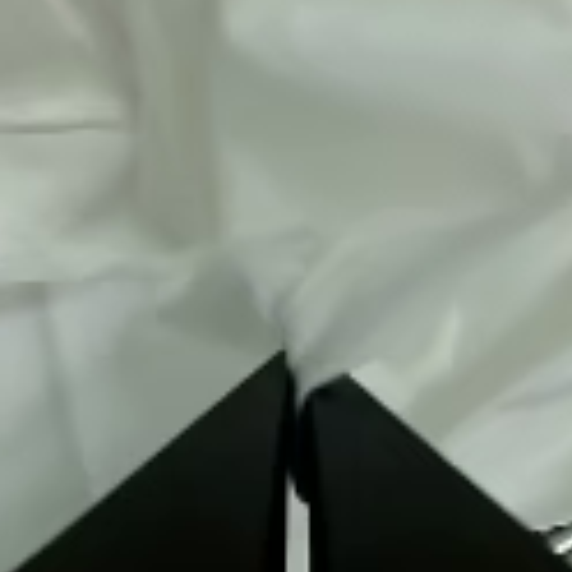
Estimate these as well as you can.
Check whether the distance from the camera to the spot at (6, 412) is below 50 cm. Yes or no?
yes
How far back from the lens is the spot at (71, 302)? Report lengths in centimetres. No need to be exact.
32 cm
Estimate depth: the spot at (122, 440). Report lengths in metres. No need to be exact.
0.34 m
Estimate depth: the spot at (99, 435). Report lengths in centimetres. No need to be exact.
33 cm
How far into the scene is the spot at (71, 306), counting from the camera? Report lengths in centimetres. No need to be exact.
32 cm
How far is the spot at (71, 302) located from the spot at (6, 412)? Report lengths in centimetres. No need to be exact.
4 cm
